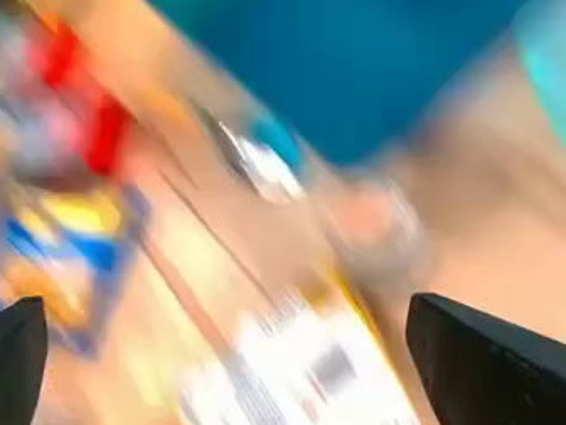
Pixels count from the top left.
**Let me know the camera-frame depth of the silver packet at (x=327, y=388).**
Roughly 8.8 inches from the viewpoint.

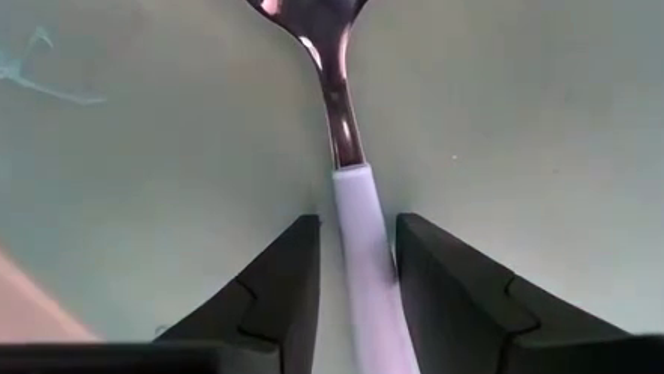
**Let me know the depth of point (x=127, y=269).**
Roughly 4.5 inches from the viewpoint.

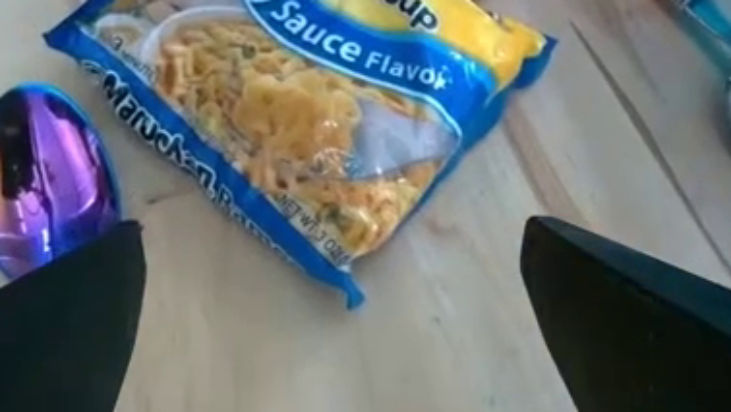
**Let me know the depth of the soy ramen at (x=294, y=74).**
Roughly 7.3 inches from the viewpoint.

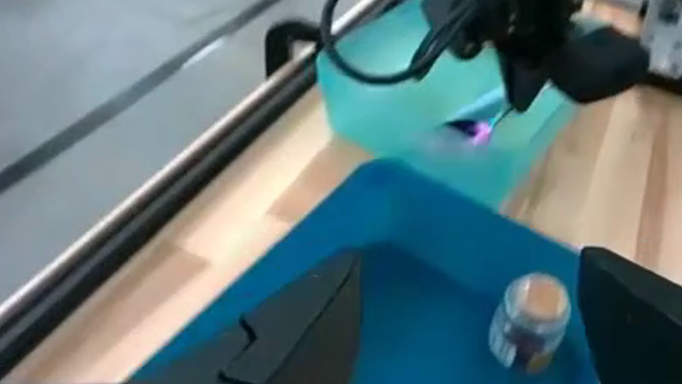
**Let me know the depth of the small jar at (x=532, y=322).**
Roughly 11.8 inches from the viewpoint.

